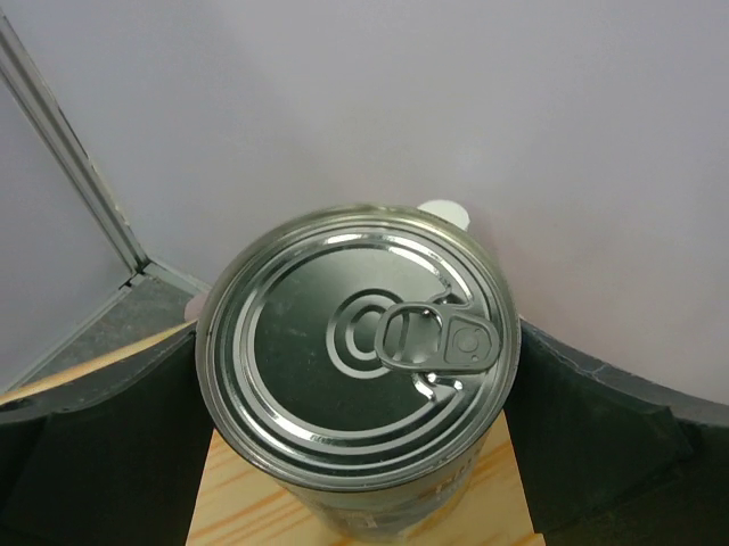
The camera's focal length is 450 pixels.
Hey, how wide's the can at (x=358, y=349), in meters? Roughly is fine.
0.08 m.
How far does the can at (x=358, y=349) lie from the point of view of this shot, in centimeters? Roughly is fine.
11 cm.
